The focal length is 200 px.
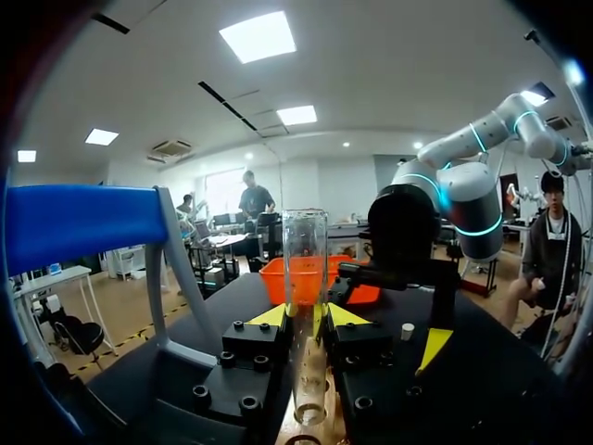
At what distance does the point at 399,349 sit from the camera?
251 millimetres

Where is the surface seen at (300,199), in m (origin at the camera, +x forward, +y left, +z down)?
(5.278, 0.143, -0.871)

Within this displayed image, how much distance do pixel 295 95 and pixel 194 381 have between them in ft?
9.622

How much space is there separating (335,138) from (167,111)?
3.263 meters

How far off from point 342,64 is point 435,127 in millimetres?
2645

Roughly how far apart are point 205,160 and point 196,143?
954 mm

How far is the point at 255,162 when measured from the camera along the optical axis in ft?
16.652

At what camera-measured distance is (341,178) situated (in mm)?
5090

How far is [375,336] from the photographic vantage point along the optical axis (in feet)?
0.225

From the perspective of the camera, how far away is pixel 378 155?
4.941 meters

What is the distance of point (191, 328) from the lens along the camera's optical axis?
1.080ft

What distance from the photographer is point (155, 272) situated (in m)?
0.218

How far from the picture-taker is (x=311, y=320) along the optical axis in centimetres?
8.6

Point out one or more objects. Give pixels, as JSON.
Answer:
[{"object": "test tube", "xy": [306, 255]}]

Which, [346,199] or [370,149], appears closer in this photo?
[370,149]

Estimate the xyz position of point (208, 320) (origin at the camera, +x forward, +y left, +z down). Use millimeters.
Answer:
(217, 127, 116)

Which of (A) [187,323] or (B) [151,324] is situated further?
(B) [151,324]

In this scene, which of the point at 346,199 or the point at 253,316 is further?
the point at 346,199
